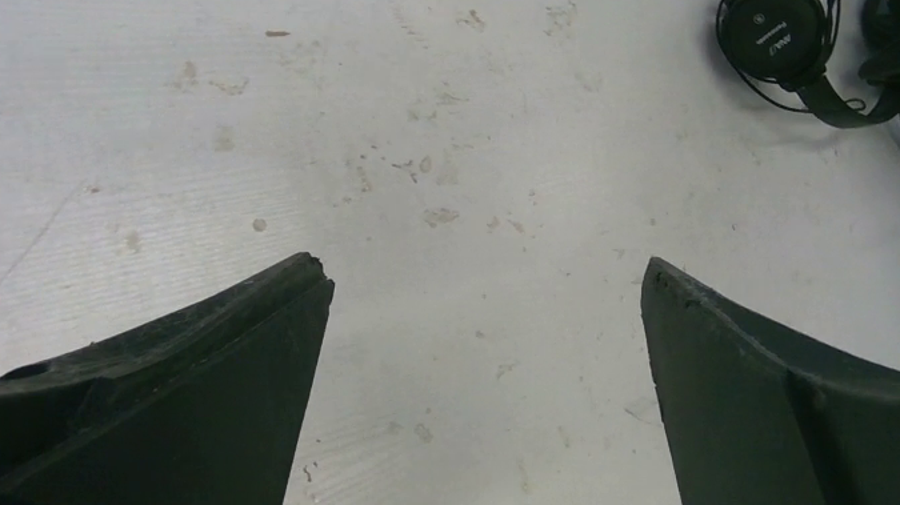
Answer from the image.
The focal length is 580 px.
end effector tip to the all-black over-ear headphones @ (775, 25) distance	368 mm
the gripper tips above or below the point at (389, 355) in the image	above
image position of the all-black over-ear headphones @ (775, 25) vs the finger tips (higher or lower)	higher
